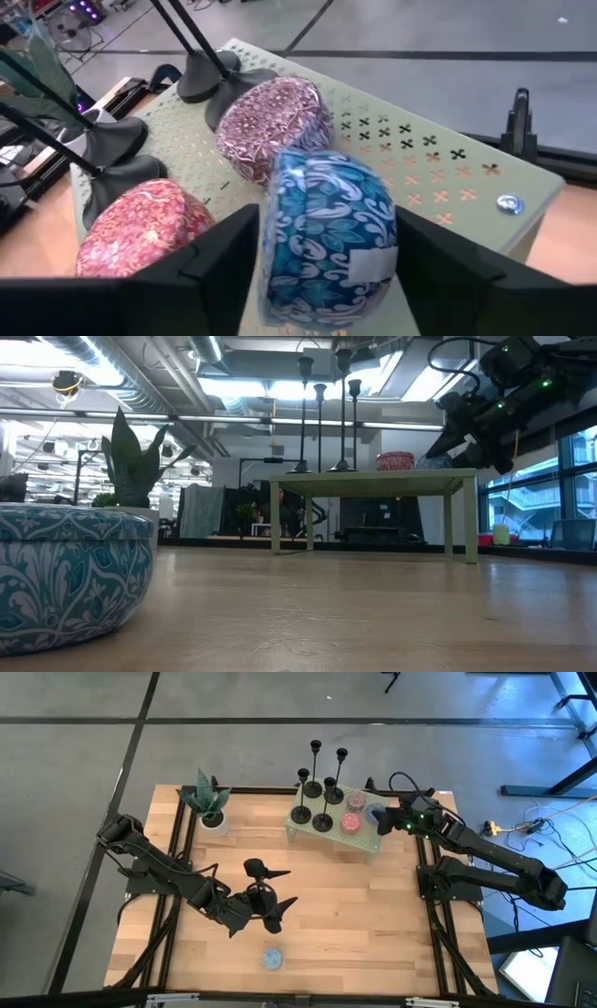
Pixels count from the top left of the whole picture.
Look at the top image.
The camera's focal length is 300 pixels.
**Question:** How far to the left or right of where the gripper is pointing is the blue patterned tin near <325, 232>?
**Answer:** I need to move sideways to line up with the blue patterned tin near <325, 232>, and the move is 0.003 meters left.

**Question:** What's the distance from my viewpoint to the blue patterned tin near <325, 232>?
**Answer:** In this image, the depth of the blue patterned tin near <325, 232> is roughly 0.080 meters.

